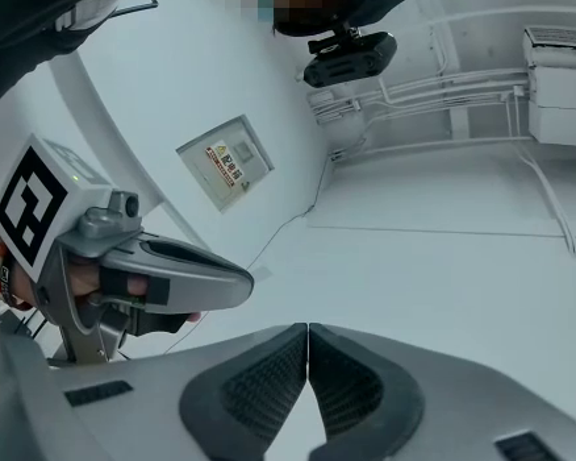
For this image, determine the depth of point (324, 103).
1.682 metres.
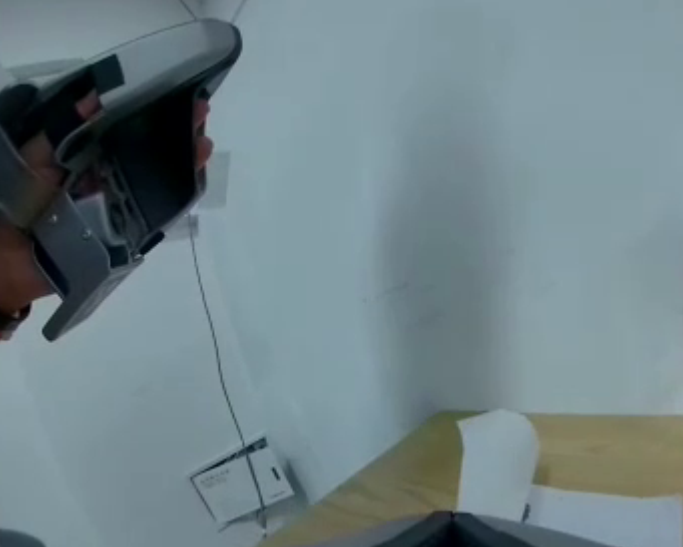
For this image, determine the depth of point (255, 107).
0.934 metres.
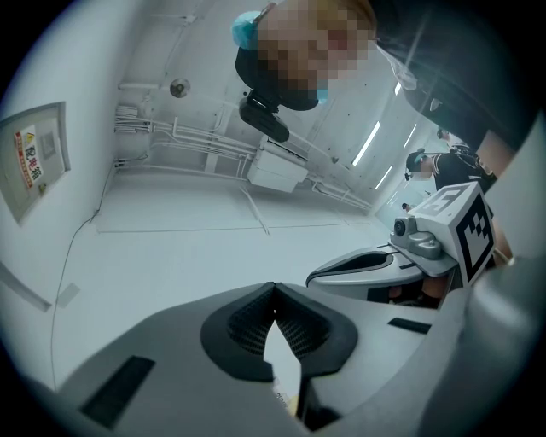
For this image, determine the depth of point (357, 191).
4.640 metres.
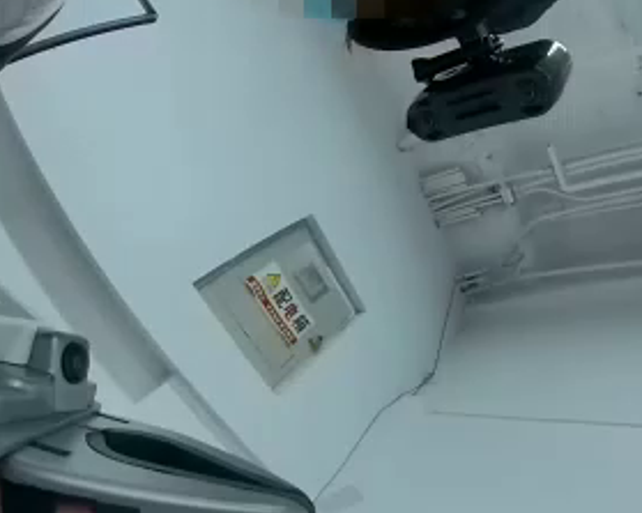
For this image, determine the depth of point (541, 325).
1.504 metres.
